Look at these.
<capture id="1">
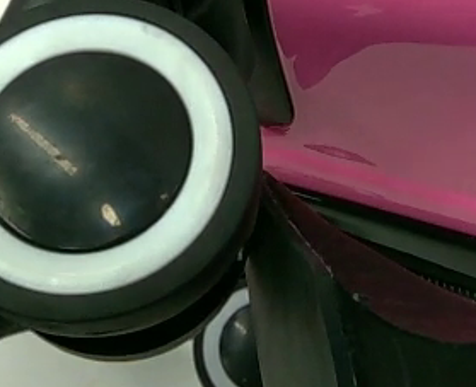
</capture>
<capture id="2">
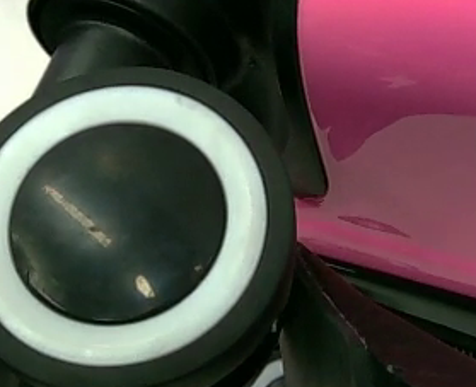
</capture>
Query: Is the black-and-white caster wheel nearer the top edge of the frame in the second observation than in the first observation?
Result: no
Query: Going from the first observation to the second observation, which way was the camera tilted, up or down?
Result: up
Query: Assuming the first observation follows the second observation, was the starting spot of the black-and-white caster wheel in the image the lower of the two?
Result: yes
